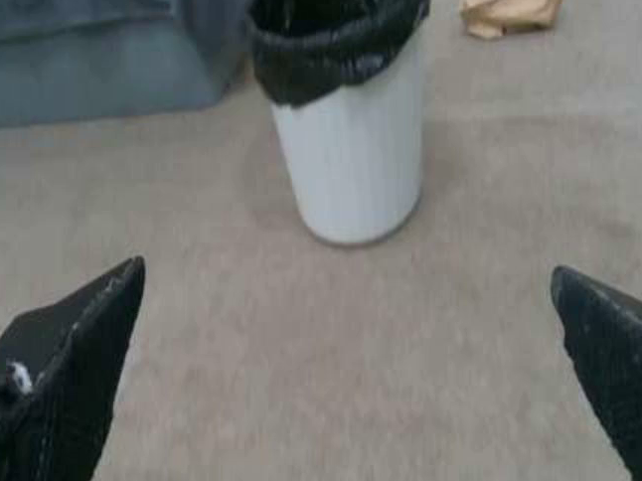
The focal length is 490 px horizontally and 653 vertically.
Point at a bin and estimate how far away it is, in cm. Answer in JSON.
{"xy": [347, 93], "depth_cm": 58.6}
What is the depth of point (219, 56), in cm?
105.3
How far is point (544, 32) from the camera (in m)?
0.97
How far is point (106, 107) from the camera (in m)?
1.17
